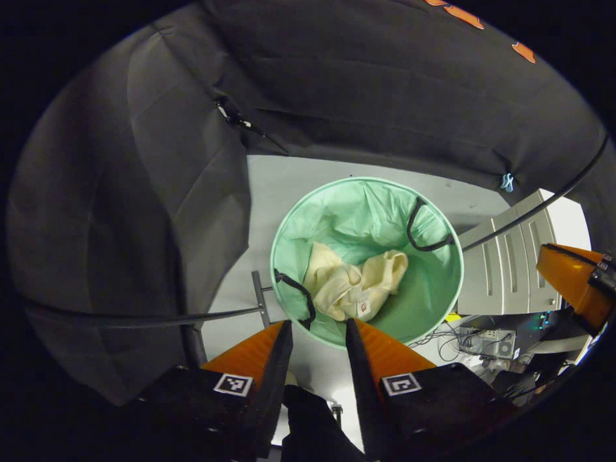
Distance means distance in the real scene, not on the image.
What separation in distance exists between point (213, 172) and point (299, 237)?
0.530m

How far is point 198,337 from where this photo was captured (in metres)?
0.657

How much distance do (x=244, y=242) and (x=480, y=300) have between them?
967 mm

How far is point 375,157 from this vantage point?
0.929m

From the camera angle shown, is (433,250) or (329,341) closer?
(329,341)

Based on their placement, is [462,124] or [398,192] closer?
[398,192]

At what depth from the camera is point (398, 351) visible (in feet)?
0.300

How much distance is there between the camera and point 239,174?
88.1cm

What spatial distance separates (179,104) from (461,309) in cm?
135.7

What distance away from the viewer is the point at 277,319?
693 mm

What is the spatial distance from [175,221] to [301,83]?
2.300 feet

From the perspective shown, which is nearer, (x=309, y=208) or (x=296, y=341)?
(x=309, y=208)

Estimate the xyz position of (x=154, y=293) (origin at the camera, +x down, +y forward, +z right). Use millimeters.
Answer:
(218, 500, -486)

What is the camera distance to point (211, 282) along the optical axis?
75.5cm

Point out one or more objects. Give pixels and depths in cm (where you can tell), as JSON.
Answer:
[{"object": "round green laundry hamper", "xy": [292, 220], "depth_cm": 43.7}, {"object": "thin black rack bar", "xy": [528, 213]}, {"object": "crumpled cream garment", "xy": [352, 282]}, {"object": "grey drawer cabinet", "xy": [508, 263]}, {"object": "post", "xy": [259, 298], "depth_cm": 71.0}]

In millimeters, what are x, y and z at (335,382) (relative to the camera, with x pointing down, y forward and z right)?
(610, 555, 90)

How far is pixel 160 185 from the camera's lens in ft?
1.781

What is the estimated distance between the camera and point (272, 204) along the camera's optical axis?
921mm
